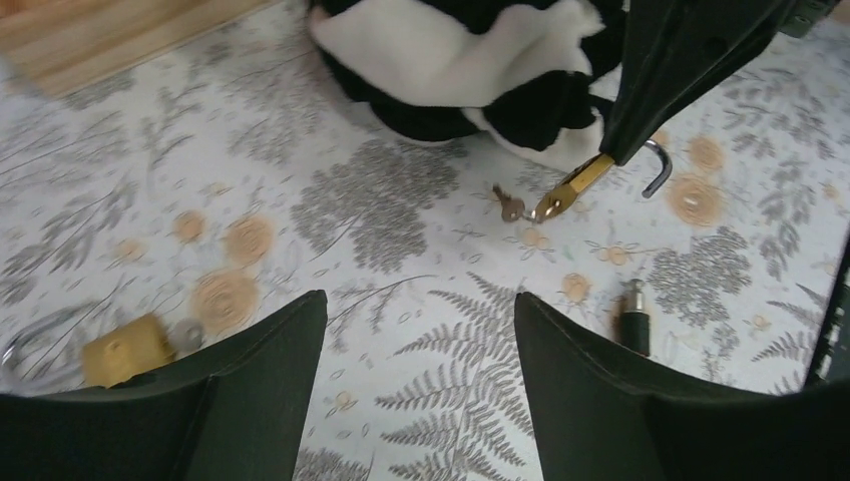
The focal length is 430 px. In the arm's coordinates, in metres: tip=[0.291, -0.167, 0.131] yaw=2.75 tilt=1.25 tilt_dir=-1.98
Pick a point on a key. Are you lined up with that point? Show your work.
Key: pixel (511, 206)
Where the gripper would land, going straight down: (411, 348)
Offset right in the picture ≈ 0.067 m
Offset up in the picture ≈ 0.095 m
Picture right, in the arm's axes = (cos(yaw), sin(yaw)) = (cos(2.75), sin(2.75)) = (-0.924, 0.382)
Picture up, in the arm's axes = (-sin(yaw), cos(yaw)) = (-0.382, -0.924)
Move = offset right × picture right + offset up × picture up = 0.067 × (-0.924, 0.382) + 0.095 × (-0.382, -0.924) = (-0.098, -0.062) m
New position = tip + move = (0.291, -0.167) + (-0.098, -0.062) = (0.193, -0.229) m
Length of the move = √((-0.098)² + (-0.062)²) = 0.116 m
Lined up (within 0.02 m)? 0.116 ≥ 0.02, so no
